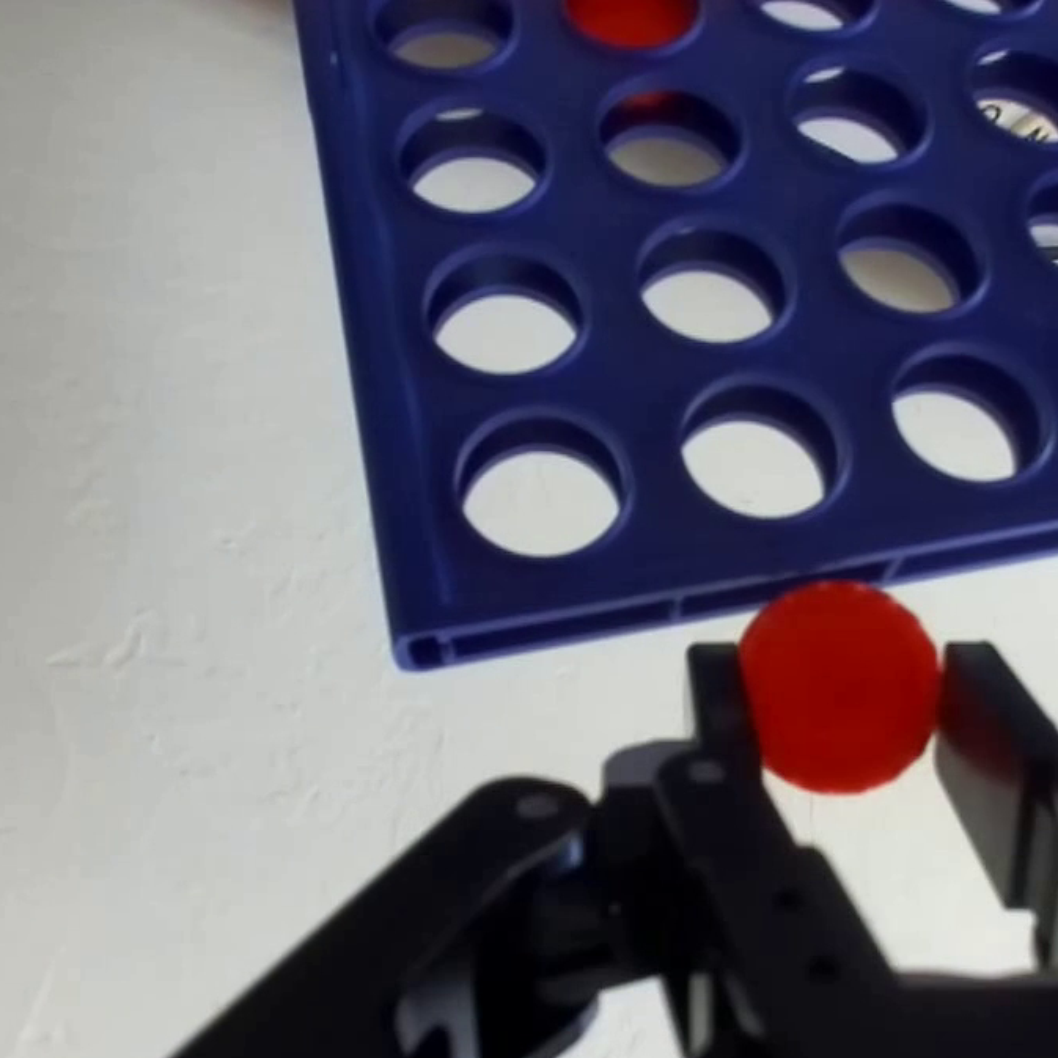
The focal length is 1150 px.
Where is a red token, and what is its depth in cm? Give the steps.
Pixel: (840, 657)
Edges: (826, 583), (861, 791)
Size in the image = √((861 - 826)² + (791 - 583)²) = 211 px
True size ≈ 2.9 cm
Distance = focal length × true size / size in the image = 1150 × 2.9 / 211 = 15.8 cm
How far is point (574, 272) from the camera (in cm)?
18.8
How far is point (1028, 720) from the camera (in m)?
0.138
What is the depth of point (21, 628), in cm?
24.3
